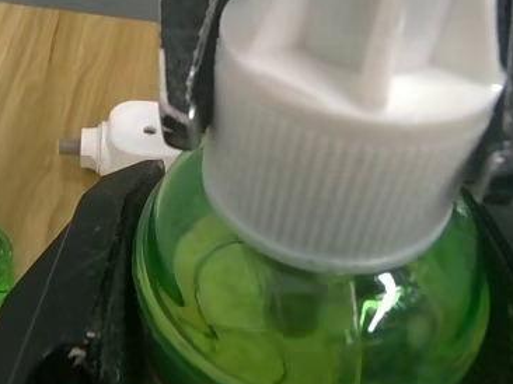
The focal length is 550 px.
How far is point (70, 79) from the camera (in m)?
0.433
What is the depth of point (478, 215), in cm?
7.2
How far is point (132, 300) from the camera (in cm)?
6.8
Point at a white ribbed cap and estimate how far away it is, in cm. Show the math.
Position in the image: (332, 74)
Edges: (225, 7), (495, 40)
Size in the image = √((495 − 225)² + (40 − 7)²) = 272 px
Actual size ≈ 2.8 cm
Distance = focal length × actual size / size in the image = 550 × 2.8 / 272 = 5.7 cm
